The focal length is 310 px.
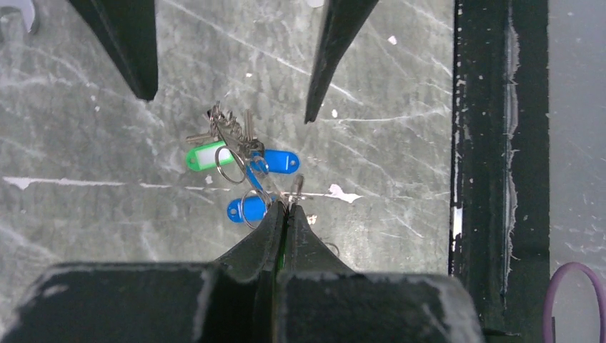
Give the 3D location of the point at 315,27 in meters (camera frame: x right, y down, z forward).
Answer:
(0.014, -0.153, 0.322)

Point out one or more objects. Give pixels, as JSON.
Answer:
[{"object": "ring", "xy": [241, 178]}]

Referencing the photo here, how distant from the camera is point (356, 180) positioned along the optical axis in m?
0.319

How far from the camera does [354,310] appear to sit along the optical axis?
3.1 cm

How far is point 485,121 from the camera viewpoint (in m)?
0.344

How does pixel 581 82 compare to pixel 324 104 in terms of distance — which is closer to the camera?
pixel 324 104

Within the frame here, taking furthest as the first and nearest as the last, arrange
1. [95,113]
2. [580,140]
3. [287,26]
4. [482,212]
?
[580,140] > [482,212] > [287,26] > [95,113]

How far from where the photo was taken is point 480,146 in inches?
13.44

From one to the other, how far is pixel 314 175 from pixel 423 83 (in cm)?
15.9

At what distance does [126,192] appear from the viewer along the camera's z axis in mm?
285

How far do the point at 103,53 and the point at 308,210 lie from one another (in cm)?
24.7

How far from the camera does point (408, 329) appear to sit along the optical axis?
0.030m

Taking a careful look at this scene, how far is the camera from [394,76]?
0.332 m

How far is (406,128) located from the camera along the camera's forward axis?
331 millimetres

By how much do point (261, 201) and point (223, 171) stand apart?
4.7 centimetres

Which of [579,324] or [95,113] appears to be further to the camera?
[579,324]

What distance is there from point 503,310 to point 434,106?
234 mm

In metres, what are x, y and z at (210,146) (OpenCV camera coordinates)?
(-0.088, -0.026, 0.297)
